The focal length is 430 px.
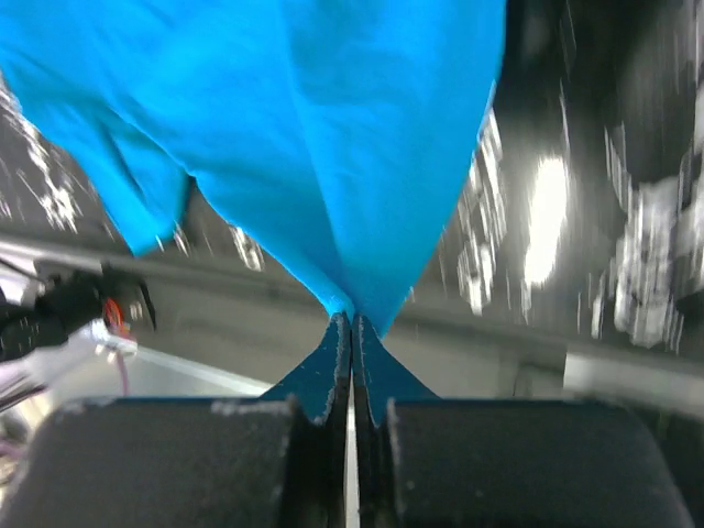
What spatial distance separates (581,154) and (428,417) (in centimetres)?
27.6

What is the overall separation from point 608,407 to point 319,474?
34 mm

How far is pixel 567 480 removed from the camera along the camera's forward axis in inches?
1.19

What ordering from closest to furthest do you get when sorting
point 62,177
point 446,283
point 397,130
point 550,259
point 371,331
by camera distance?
1. point 371,331
2. point 397,130
3. point 550,259
4. point 446,283
5. point 62,177

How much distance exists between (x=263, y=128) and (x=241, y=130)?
2.1cm

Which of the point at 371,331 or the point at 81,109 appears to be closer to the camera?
the point at 371,331

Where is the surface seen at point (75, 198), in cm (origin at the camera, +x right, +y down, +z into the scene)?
(-31.8, -7.9, 48.2)

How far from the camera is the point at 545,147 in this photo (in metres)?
0.268

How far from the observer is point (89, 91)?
0.394 metres

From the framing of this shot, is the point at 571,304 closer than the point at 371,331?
No

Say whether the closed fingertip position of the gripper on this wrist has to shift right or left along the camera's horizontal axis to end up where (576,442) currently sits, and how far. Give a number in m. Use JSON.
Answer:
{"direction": "right", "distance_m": 0.018}

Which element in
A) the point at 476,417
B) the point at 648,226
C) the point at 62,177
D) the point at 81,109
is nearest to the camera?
the point at 476,417

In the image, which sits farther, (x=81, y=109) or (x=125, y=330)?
(x=125, y=330)

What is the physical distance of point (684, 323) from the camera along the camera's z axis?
0.281 metres

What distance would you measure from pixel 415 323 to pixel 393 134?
7.32 inches

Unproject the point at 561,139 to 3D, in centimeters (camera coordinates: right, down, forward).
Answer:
(12.6, -7.9, 26.2)

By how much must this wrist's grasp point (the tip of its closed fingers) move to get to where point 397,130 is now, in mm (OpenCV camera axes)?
(24, -94, 83)

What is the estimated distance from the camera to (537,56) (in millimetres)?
248

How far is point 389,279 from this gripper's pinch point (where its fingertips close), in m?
0.037

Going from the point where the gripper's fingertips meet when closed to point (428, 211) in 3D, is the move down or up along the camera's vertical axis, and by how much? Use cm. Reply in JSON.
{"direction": "up", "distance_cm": 4.6}

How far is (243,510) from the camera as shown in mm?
29

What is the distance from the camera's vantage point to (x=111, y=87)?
38.1 cm

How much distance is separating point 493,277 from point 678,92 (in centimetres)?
15.4

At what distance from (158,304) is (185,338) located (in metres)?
0.051

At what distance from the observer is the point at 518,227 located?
0.297 m

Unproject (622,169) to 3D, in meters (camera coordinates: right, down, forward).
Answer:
(0.160, -0.059, 0.256)

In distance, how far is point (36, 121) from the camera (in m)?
0.424
